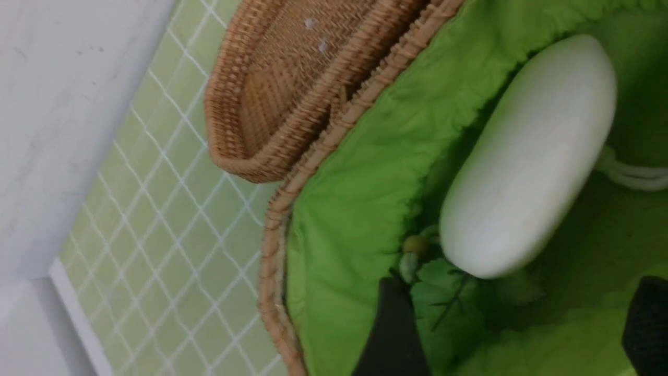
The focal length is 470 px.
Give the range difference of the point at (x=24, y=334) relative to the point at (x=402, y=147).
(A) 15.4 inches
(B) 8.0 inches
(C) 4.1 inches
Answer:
A
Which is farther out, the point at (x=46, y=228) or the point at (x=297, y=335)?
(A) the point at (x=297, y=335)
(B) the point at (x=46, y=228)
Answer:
B
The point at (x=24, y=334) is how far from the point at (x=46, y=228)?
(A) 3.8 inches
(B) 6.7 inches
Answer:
B
